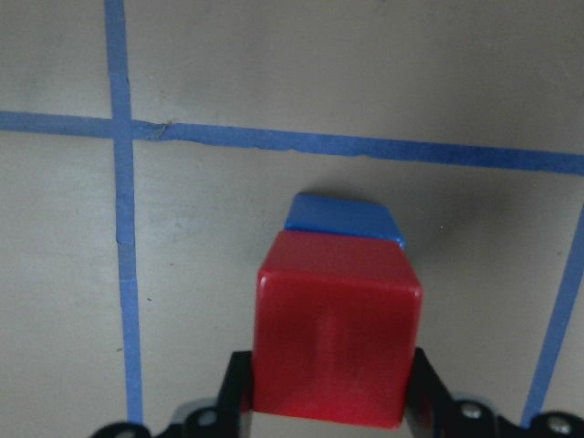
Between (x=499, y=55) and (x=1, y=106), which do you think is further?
(x=1, y=106)

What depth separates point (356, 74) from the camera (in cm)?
20.0

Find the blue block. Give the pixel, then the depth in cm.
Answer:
(343,216), 18.9 cm

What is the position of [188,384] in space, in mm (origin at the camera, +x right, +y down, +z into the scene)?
(-64, 101, 259)

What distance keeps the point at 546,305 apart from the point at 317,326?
163mm

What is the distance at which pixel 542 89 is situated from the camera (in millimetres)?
197

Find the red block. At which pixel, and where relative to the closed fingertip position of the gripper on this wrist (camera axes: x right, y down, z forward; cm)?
[338, 328], offset (0.2, -2.4, -3.1)

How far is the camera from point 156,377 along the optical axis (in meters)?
0.259

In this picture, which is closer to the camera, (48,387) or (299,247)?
(299,247)

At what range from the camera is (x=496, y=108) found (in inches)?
7.89

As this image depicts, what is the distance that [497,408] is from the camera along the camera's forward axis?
0.816 ft

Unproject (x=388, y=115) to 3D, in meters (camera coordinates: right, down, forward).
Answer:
(0.045, -0.050, 0.205)

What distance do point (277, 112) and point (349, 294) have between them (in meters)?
0.113

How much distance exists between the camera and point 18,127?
219mm

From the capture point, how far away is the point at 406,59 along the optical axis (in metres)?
0.197

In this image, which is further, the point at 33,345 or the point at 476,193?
the point at 33,345

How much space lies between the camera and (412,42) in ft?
0.639

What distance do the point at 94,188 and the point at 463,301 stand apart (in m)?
0.207

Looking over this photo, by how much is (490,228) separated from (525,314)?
54mm
